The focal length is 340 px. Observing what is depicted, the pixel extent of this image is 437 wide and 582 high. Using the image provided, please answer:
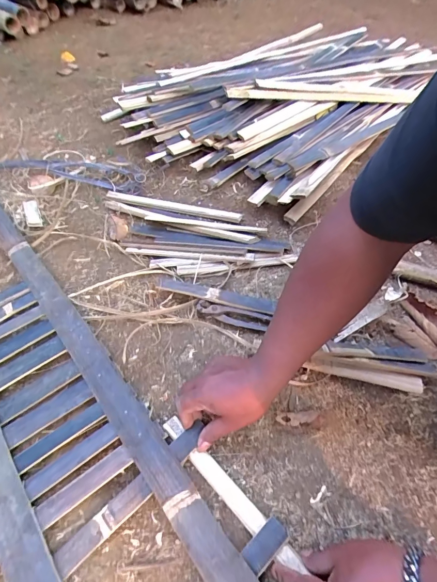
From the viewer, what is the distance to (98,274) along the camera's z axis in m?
0.645

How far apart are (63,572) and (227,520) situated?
0.592ft

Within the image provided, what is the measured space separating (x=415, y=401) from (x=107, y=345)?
46.7cm

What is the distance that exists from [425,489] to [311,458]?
13.7 centimetres

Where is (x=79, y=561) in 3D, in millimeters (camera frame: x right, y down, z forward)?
(-149, 291, 369)

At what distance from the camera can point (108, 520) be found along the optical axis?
393mm

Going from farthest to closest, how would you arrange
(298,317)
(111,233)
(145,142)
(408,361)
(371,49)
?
(371,49) > (145,142) > (111,233) > (408,361) > (298,317)

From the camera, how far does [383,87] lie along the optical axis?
3.328ft

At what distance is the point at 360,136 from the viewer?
837 millimetres

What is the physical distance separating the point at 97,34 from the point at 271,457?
1900mm

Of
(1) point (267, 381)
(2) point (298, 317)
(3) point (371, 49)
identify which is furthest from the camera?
(3) point (371, 49)

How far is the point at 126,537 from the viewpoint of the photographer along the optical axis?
397 mm

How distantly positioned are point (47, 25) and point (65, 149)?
1.244 metres

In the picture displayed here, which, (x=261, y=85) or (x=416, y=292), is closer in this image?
(x=416, y=292)

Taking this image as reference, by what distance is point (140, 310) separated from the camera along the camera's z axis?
1.914 feet

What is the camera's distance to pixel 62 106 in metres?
1.050

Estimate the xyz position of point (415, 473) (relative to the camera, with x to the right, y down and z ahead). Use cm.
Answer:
(24.6, 22.9, 43.1)

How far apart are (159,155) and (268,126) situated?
0.262 m

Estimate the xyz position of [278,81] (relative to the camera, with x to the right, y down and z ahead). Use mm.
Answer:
(152, -530, 869)

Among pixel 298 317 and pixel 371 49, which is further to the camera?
pixel 371 49

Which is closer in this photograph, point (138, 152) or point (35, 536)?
point (35, 536)

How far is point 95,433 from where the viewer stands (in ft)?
1.493

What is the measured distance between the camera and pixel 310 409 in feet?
1.607
